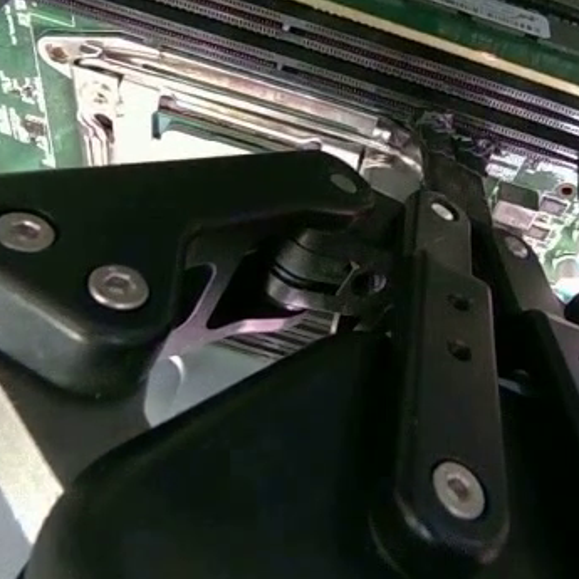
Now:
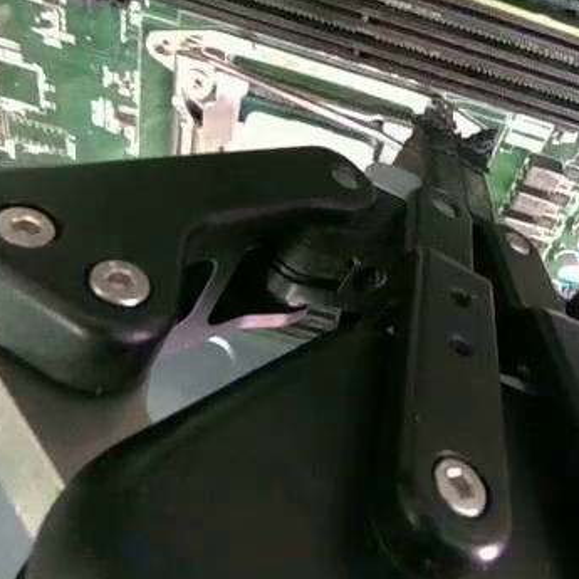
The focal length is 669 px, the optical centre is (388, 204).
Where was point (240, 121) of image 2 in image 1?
[156, 138]
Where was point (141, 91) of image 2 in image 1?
[46, 99]
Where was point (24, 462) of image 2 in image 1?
on the gripper
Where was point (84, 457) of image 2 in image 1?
on the gripper
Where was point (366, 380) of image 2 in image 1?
on the gripper
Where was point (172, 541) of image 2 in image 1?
on the gripper
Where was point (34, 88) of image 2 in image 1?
out of view
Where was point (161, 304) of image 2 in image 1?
on the gripper
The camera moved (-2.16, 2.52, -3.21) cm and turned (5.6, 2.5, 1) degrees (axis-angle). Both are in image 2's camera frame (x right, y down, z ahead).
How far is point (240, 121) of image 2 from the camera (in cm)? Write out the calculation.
In image 1: (156, 138)
Lens distortion: small
Without the rotation = (156, 138) rotated by (-5.6, -2.5, -1) degrees = (123, 207)
Disparity in x = 123 - 240 = -117 px
Pixels from centre = 123 - 388 = -265 px
Depth = (focal length * move right - pixels from centre * move ahead) / disparity = (669 * (-2.16) - (-265) * (-3.21)) / (-117) = (-1445.04 - 850.65) / (-117) = -2295.69 / (-117) = 19.6 cm
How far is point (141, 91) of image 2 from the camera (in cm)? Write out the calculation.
In image 1: (46, 99)
Lens distortion: small
Without the rotation = (46, 99) rotated by (-5.6, -2.5, -1) degrees = (11, 170)
Disparity in x = 11 - 141 = -130 px
Pixels from centre = 11 - 388 = -377 px
Depth = (focal length * move right - pixels from centre * move ahead) / disparity = (669 * (-2.16) - (-377) * (-3.21)) / (-130) = (-1445.04 - 1210.17) / (-130) = -2655.21 / (-130) = 20.4 cm
